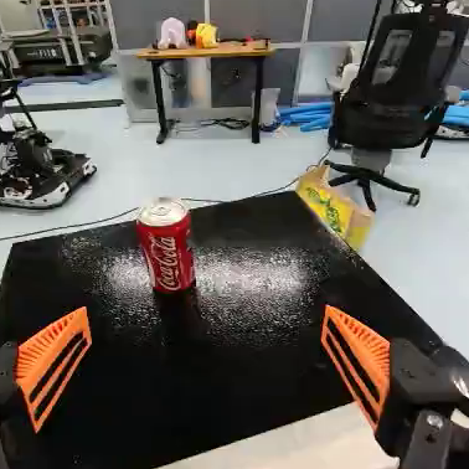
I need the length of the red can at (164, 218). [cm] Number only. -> 10.9
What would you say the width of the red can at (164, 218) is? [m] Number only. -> 0.050
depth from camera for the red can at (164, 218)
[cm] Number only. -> 29.7
